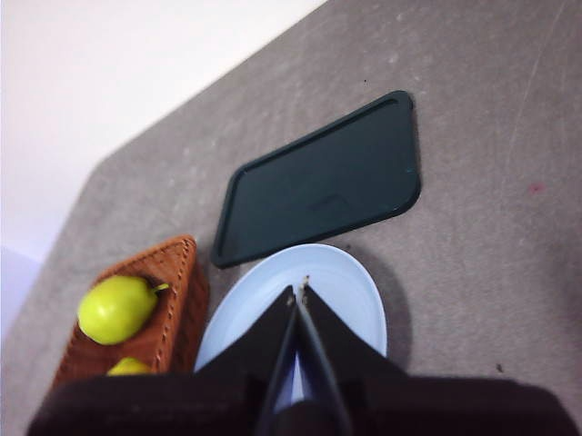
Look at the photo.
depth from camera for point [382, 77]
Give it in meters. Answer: 0.49
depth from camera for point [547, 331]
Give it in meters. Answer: 0.25
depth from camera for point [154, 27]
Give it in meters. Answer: 0.78
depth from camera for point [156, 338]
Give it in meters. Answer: 0.48
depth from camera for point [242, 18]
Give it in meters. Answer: 0.75
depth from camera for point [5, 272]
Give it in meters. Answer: 1.01
